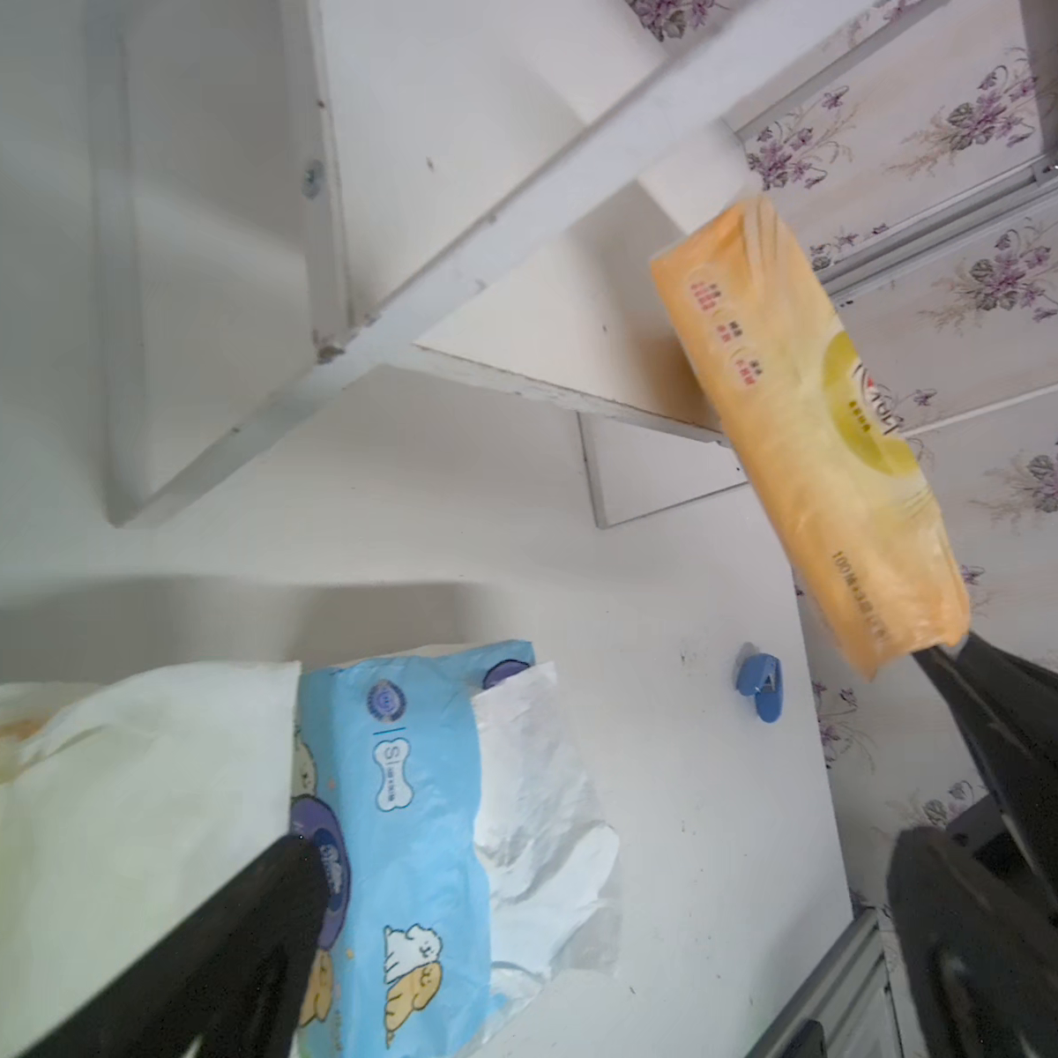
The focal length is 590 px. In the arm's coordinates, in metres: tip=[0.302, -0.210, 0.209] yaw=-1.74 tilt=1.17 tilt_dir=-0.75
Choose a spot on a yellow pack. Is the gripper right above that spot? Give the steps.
Yellow pack: pixel (785, 380)
Going straight down, the gripper lands at: (213, 829)
Offset right in the image ≈ 0.044 m
Offset up in the image ≈ 0.102 m
Image right, in the arm's axes = (cos(yaw), sin(yaw)) = (cos(-1.74), sin(-1.74)) = (-0.168, -0.986)
Image up, in the arm's axes = (-sin(yaw), cos(yaw)) = (0.986, -0.168)
Move = offset right × image right + offset up × image up = 0.044 × (-0.168, -0.986) + 0.102 × (0.986, -0.168) = (0.093, -0.061) m
Target = tip + move = (0.302, -0.210) + (0.093, -0.061) = (0.395, -0.271) m
Length of the move = √(0.093² + (-0.061)²) = 0.111 m
Lined up (within 0.02 m)? 0.111 ≥ 0.02, so no
